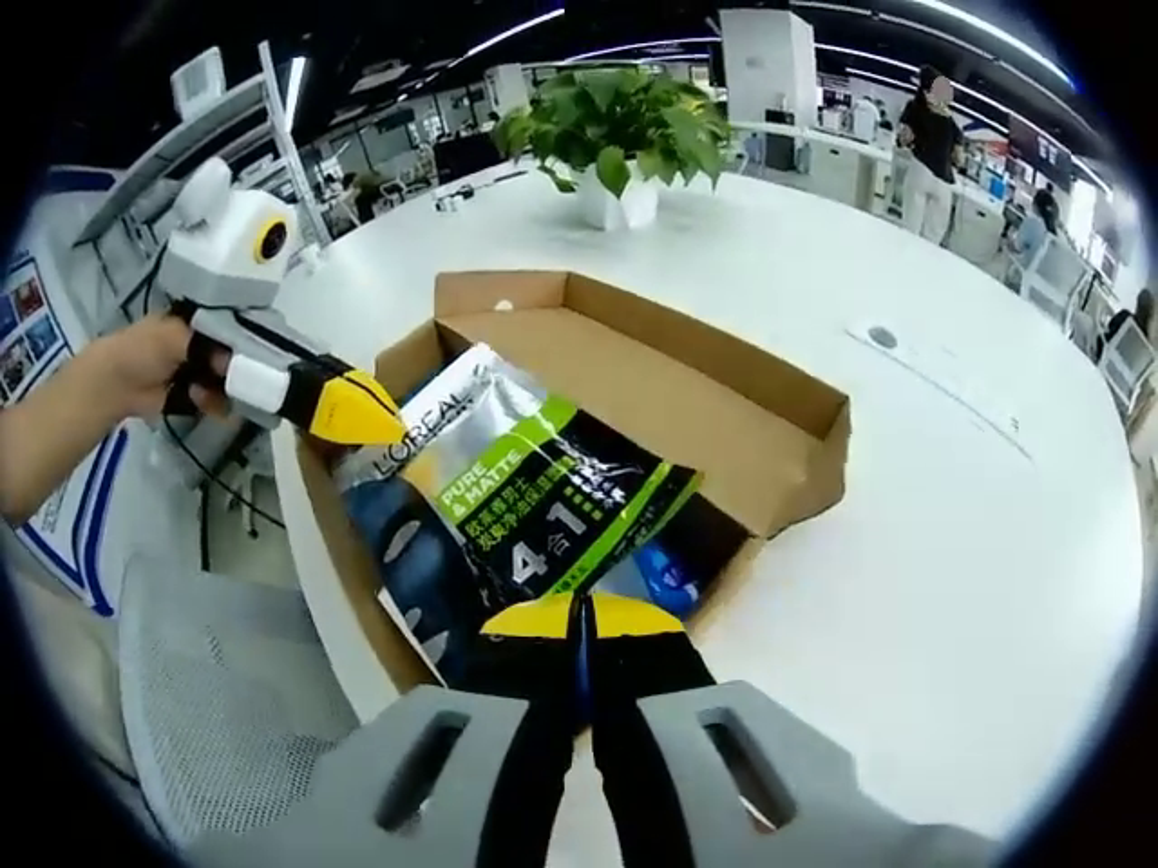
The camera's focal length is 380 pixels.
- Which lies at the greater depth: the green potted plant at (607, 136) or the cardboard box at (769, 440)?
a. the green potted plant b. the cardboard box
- a
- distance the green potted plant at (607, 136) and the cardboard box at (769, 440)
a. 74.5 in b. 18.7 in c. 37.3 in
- b
